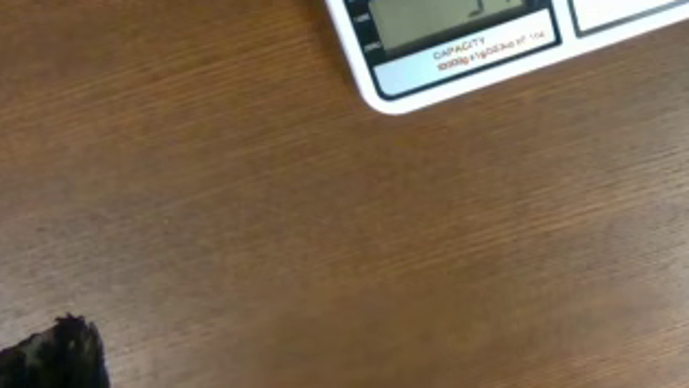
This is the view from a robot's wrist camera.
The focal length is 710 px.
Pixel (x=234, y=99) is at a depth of 271 mm.
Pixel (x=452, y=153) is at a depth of 274 mm.
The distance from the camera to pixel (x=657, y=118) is 265 mm.
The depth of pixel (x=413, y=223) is 286 mm.
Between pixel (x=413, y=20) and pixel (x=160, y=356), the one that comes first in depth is pixel (x=413, y=20).
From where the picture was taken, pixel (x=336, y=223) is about 287 mm away.
